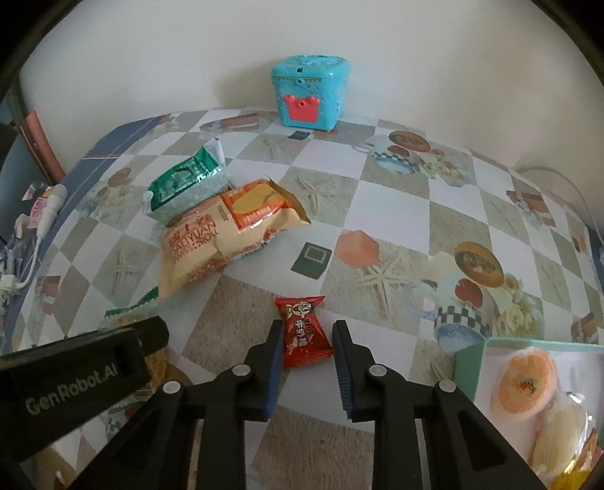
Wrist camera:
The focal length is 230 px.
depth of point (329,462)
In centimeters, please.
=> About 8.9 centimeters from the camera.
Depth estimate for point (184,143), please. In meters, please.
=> I'd estimate 0.252 meters.
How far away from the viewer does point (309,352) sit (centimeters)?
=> Close to 10.6 centimeters.
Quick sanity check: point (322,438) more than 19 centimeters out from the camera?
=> No
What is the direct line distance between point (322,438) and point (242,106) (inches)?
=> About 16.3 inches.
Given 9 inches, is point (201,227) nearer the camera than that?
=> Yes
